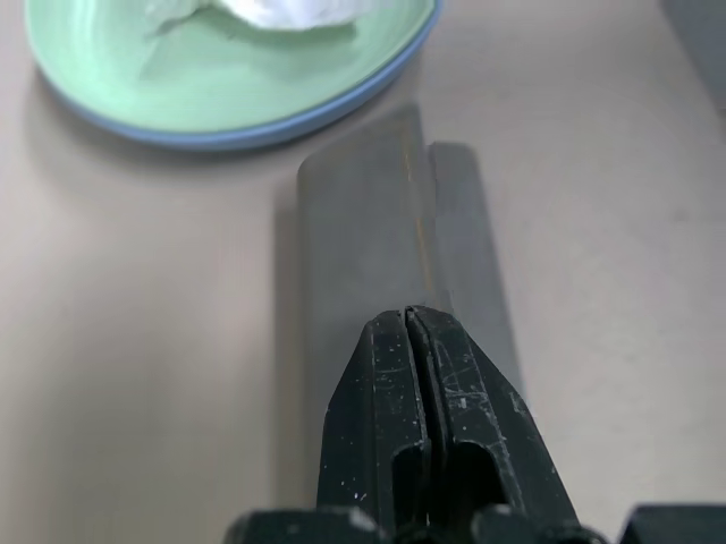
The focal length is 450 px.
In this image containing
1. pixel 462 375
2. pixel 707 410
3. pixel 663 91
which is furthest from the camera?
pixel 663 91

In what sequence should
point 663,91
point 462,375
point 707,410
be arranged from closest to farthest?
point 462,375
point 707,410
point 663,91

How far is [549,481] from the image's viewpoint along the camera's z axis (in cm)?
5.7

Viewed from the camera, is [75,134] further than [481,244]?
Yes

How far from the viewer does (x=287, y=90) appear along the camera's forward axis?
0.19 meters

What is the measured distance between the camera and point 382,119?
17.6 centimetres

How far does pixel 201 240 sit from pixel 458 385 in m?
0.13

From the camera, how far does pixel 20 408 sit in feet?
0.49

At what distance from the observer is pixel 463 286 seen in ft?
0.43

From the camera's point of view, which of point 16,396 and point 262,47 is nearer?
point 16,396

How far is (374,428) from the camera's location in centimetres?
6.2

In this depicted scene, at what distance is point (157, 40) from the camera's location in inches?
8.14

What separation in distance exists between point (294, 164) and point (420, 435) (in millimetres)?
138

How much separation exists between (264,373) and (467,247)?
7.9cm

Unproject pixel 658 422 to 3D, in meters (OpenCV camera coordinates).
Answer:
(0.090, 0.045, 0.134)

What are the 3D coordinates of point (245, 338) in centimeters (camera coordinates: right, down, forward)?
(-4.0, 2.2, 15.2)

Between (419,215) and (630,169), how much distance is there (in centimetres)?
8.6

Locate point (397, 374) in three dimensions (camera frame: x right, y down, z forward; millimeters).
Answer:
(5, 16, 71)

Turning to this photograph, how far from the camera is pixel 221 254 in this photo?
16.4cm

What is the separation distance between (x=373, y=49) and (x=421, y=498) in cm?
17.9

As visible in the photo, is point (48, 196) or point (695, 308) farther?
point (48, 196)

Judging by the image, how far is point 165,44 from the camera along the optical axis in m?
0.20
